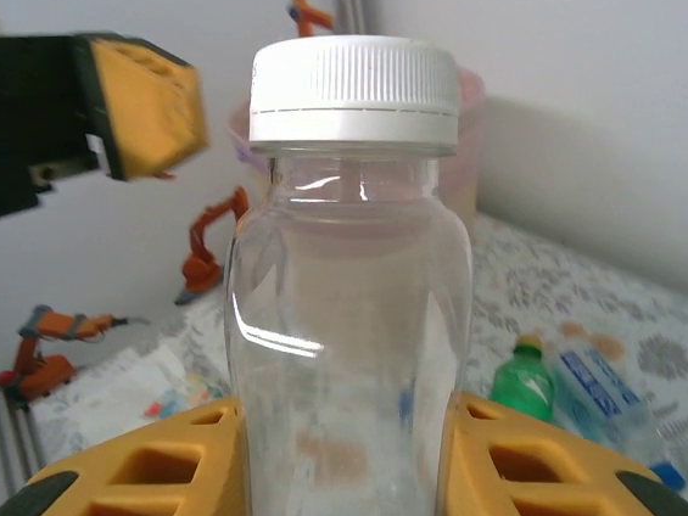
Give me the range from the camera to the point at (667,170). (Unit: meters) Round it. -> Around 0.59 meters.
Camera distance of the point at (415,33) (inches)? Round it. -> 31 inches or so.
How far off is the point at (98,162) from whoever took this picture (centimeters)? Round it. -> That's 23 centimeters.
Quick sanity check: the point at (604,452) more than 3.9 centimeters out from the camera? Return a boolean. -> true
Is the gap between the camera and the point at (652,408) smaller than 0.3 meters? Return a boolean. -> false
